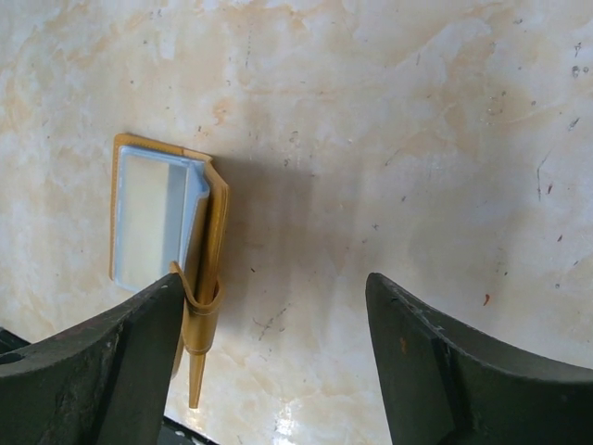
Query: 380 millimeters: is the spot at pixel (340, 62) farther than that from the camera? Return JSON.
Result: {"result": false}
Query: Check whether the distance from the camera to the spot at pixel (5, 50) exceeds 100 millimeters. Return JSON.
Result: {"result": true}
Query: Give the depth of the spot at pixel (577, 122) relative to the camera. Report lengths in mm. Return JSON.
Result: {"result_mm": 142}
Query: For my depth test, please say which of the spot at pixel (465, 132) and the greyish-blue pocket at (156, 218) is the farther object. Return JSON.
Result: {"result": "greyish-blue pocket at (156, 218)"}
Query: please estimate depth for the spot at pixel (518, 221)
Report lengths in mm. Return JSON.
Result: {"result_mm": 155}
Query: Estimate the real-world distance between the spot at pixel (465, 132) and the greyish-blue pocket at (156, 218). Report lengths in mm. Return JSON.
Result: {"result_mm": 179}
